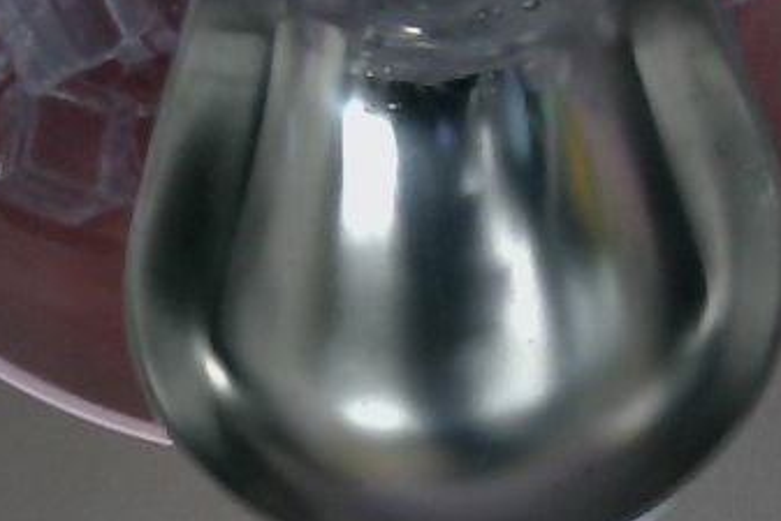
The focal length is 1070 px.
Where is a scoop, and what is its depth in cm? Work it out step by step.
Location: (455, 318)
Endpoints: (163, 416), (738, 416)
Size in pixels = 738 − 163 = 575 px
Physical size ≈ 6.9 cm
Distance = focal length × physical size ÷ size in pixels = 1070 × 6.9 ÷ 575 = 12.8 cm
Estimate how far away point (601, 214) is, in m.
0.12
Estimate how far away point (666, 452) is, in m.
0.12
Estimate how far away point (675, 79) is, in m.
0.13
